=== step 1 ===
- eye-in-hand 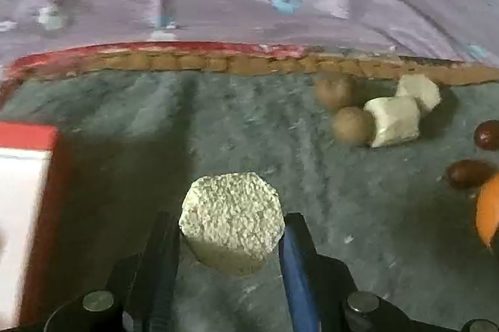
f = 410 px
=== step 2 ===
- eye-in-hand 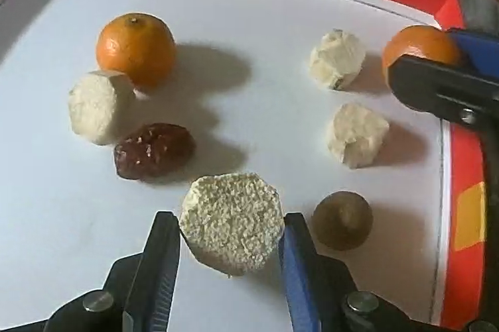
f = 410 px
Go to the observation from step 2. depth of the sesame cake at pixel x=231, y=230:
11.2 centimetres
